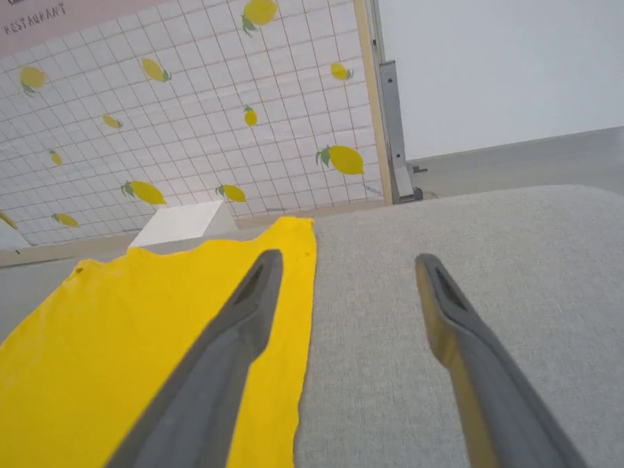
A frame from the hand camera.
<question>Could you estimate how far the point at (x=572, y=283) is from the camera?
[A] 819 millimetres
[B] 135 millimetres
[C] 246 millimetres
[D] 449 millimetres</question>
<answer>[C] 246 millimetres</answer>
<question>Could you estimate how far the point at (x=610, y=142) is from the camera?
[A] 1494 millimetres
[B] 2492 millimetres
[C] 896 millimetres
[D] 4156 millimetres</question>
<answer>[C] 896 millimetres</answer>
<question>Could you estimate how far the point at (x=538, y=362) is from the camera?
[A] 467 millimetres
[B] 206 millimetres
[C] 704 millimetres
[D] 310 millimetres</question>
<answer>[B] 206 millimetres</answer>
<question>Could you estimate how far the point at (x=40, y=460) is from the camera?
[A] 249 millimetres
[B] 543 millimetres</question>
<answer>[A] 249 millimetres</answer>
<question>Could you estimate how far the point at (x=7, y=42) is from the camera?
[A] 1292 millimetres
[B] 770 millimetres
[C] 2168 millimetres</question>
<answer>[B] 770 millimetres</answer>
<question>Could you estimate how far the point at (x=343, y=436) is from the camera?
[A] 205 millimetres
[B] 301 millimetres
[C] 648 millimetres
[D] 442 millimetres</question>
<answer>[A] 205 millimetres</answer>
